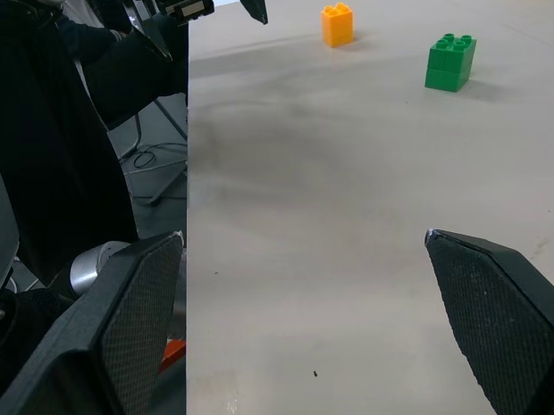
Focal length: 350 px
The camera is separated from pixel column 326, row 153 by two hundred seventy-three millimetres.
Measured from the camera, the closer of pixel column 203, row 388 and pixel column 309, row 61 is pixel column 203, row 388.
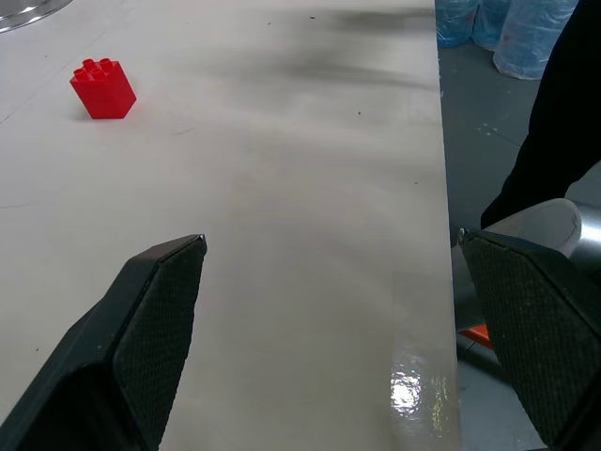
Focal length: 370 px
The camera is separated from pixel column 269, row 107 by three hundred ten millimetres.
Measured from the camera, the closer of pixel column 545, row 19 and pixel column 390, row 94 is pixel column 390, row 94.
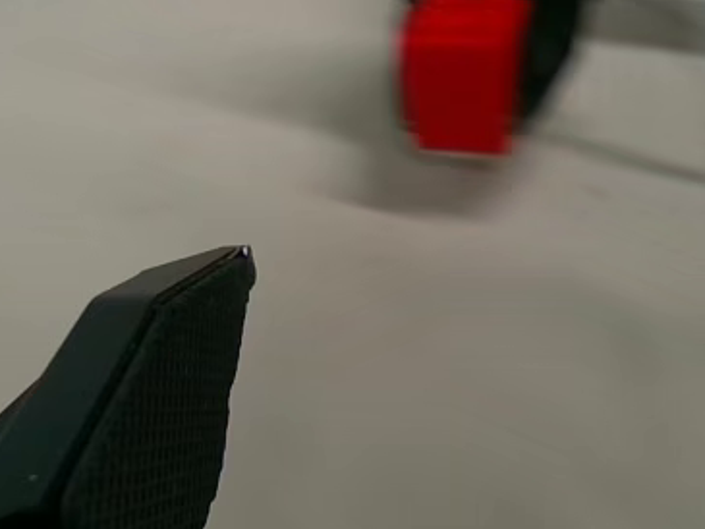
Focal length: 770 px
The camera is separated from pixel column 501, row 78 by two hundred ten millimetres.
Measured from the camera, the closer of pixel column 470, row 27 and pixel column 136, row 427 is pixel column 136, row 427.
